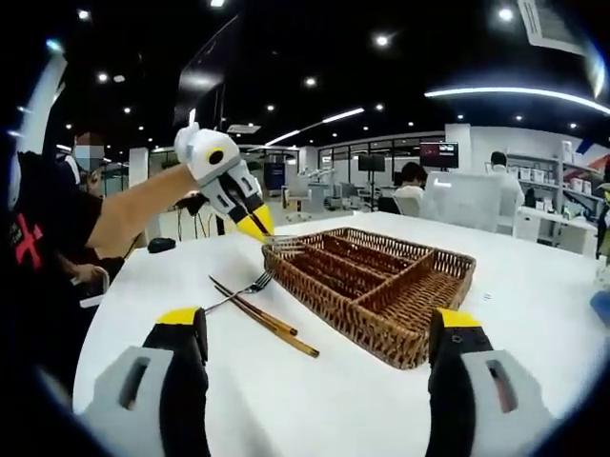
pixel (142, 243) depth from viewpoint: 1.38 m
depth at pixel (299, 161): 5.70 m
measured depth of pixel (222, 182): 0.27 m
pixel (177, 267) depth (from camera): 0.39 m
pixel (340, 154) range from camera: 5.76 m
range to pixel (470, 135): 3.45 m
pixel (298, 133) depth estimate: 5.41 m
